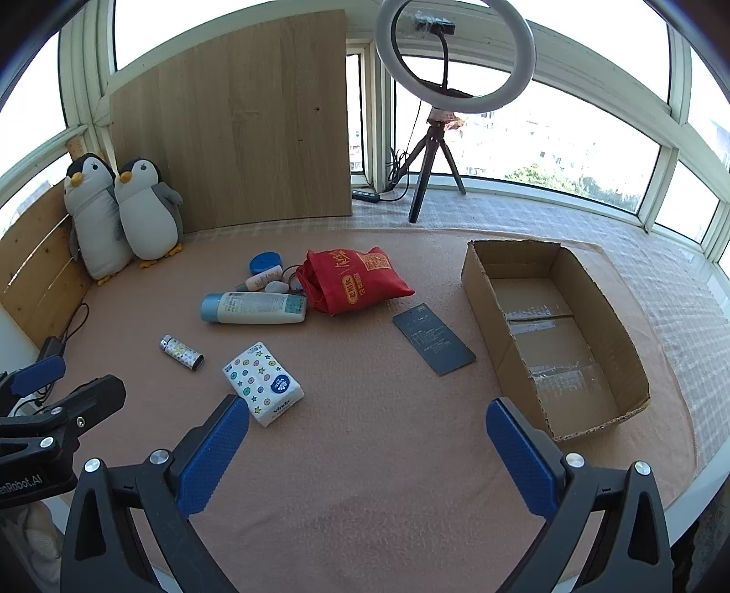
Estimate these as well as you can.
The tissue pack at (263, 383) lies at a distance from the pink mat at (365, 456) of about 4.6 inches.
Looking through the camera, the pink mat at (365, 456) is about 9.2 inches away.
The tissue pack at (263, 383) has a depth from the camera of 10.0 inches.
